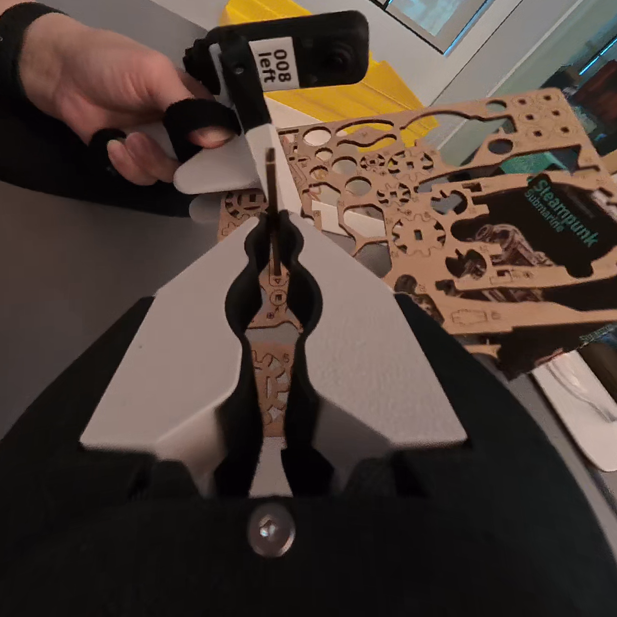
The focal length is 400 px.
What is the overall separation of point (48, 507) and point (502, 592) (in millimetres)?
59

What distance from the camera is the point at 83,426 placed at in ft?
0.221

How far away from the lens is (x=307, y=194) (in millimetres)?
202

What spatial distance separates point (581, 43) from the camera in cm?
286.7

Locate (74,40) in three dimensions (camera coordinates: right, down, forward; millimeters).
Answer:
(-139, -159, 203)

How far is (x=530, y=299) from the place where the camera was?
238mm

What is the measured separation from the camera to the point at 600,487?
1.454ft

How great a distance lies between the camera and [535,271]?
171 millimetres

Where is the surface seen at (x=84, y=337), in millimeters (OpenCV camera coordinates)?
(-124, 14, 212)

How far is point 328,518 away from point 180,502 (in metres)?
0.020

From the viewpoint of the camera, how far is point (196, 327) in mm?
86

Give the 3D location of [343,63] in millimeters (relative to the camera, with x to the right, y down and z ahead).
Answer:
(23, -168, 251)

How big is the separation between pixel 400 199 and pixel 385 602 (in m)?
0.169

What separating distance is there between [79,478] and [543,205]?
472 mm

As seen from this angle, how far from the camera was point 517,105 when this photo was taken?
0.635 ft

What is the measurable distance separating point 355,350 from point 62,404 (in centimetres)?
5.5

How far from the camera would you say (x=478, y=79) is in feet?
9.945
